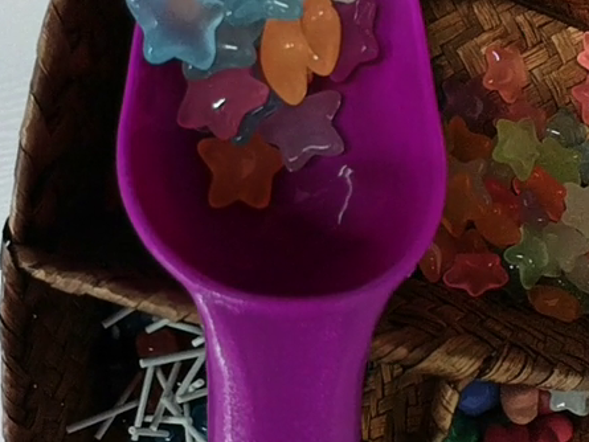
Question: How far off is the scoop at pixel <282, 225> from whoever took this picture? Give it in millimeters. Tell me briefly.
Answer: The scoop at pixel <282, 225> sits 94 mm from the camera.

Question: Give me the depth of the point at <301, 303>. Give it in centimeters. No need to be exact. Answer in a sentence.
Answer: The camera sees the point at <301, 303> at a depth of 6 cm.

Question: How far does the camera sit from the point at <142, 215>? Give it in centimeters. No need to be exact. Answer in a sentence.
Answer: The point at <142, 215> lies at roughly 7 cm from the camera.

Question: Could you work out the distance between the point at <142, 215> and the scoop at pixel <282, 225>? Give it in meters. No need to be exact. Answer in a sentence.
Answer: The segment joining the point at <142, 215> and the scoop at pixel <282, 225> has a length of 0.03 m.

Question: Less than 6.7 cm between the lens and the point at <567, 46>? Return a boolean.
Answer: False

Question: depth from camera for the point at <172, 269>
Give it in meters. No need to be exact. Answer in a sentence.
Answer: Looking through the camera, the point at <172, 269> is about 0.06 m away.

